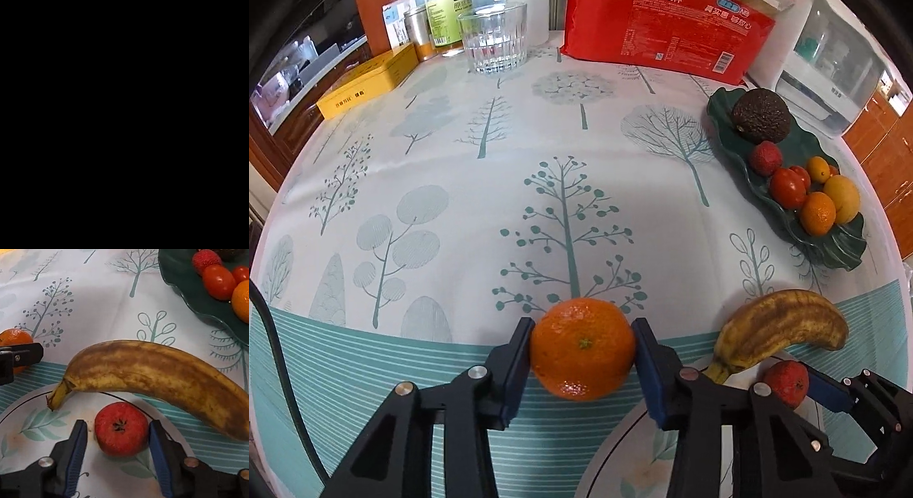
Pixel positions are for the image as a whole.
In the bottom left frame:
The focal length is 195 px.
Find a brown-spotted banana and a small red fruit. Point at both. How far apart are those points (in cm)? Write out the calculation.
Brown-spotted banana: pixel (161, 378), depth ~ 11.2 cm
Small red fruit: pixel (121, 433), depth ~ 10.8 cm
Gap across the image ~ 3.9 cm
Depth gap = 11.2 - 10.8 = 0.4 cm
Distance = sqrt(gap across the image**2 + depth gap**2) = sqrt(3.9**2 + 0.4**2) = 3.9 cm
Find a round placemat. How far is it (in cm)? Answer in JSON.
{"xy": [15, 441], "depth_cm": 14.6}
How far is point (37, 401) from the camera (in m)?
0.159
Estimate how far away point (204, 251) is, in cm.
16.1
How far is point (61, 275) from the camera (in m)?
0.245
